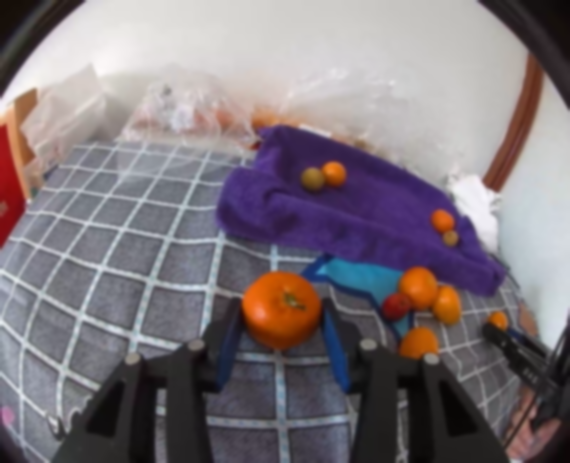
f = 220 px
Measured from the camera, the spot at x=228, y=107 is 0.255 metres away.
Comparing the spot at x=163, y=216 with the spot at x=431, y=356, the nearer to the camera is the spot at x=431, y=356.
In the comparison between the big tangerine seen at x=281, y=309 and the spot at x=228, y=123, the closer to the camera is the big tangerine seen at x=281, y=309.
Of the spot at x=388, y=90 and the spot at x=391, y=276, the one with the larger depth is the spot at x=388, y=90.
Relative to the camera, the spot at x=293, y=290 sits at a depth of 0.104 metres.
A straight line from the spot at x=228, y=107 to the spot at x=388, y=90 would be 0.286 metres long.
